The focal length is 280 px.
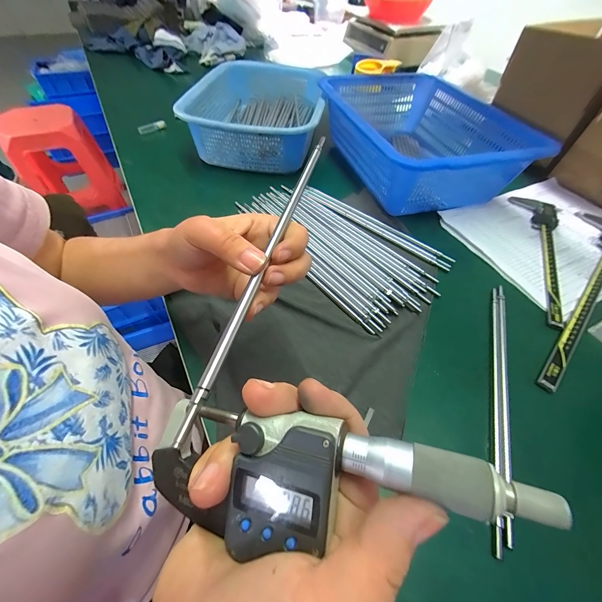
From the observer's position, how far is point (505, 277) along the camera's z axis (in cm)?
38.1

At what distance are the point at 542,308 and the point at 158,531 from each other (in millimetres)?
480

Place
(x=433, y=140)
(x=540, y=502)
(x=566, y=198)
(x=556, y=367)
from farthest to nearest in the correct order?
(x=433, y=140), (x=566, y=198), (x=556, y=367), (x=540, y=502)

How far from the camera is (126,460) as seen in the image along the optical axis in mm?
194

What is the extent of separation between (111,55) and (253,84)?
1.706 ft

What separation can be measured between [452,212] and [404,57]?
0.647 m

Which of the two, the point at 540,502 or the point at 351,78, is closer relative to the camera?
the point at 540,502

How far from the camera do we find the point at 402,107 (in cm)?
58.9

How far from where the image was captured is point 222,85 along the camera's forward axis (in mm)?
613

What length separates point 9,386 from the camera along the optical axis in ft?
0.475

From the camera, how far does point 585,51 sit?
423 mm

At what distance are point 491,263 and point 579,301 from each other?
10.7 centimetres

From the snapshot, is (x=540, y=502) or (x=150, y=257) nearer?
(x=540, y=502)

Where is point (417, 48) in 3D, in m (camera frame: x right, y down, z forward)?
(0.327, -0.707, 0.772)

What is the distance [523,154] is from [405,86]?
1.020 feet

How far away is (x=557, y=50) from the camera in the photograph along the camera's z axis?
0.429 m

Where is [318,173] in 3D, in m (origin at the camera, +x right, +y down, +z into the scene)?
(0.040, -0.287, 0.619)

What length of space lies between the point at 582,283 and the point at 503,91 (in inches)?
17.08

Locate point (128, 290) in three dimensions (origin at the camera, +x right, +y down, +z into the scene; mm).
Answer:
(-170, -10, 272)

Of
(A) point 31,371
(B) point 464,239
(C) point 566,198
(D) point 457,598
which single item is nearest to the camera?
(A) point 31,371

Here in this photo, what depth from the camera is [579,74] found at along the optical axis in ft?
1.492

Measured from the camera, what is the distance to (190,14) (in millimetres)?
1024
